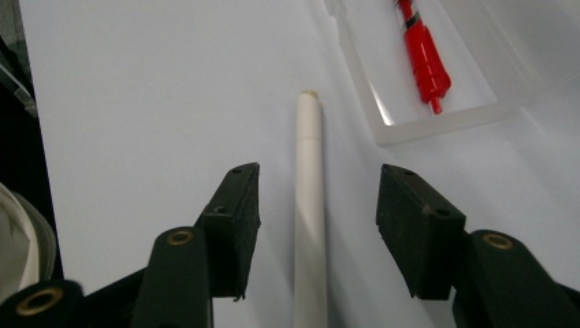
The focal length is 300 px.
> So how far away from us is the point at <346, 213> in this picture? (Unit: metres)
Approx. 0.132 metres
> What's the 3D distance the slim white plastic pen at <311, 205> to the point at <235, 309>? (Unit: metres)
Approx. 0.053 metres
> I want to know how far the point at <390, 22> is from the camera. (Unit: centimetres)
Approx. 17.3 centimetres
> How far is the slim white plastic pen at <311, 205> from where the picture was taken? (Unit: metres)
Approx. 0.127 metres
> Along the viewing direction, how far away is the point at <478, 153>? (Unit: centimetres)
Approx. 13.8 centimetres
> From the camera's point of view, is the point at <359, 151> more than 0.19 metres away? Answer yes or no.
No
